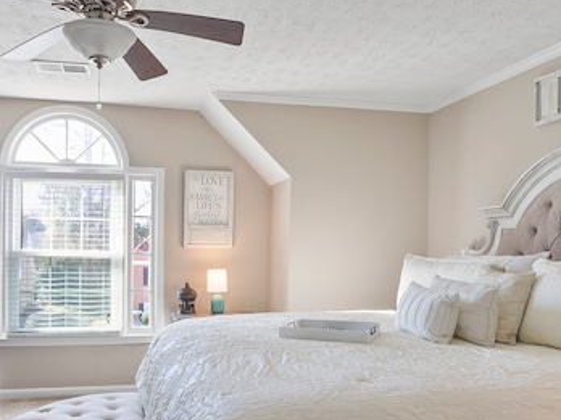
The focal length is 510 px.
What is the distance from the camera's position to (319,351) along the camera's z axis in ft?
6.13

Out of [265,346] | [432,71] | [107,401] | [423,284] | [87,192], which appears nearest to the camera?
[265,346]

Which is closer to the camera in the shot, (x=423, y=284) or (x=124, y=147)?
(x=423, y=284)

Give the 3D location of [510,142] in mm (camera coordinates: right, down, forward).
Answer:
(1488, -436, 3534)

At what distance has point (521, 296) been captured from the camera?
2.28m

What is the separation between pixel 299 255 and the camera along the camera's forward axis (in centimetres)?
409

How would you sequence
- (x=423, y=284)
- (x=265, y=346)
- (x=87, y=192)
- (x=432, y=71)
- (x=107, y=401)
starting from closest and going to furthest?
(x=265, y=346)
(x=107, y=401)
(x=423, y=284)
(x=432, y=71)
(x=87, y=192)

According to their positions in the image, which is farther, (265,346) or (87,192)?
(87,192)

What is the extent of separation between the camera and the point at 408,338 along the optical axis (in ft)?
7.32

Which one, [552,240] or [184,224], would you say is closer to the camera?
[552,240]

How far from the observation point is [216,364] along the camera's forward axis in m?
1.63

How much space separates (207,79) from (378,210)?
1748 mm

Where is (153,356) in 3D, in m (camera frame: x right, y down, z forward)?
(-0.58, 0.67, 2.27)

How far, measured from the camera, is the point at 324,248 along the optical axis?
13.7 ft

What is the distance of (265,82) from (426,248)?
193 centimetres

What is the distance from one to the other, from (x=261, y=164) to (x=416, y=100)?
4.43ft

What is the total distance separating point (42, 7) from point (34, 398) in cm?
301

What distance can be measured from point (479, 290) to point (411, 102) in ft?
7.98

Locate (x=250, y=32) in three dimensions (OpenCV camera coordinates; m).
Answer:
(-0.18, -0.98, 2.87)

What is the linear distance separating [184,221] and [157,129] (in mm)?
829

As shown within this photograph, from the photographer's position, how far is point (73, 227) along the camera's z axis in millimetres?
4170

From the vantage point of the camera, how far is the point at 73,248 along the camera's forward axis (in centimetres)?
417

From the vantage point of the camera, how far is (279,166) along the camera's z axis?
4.12 meters
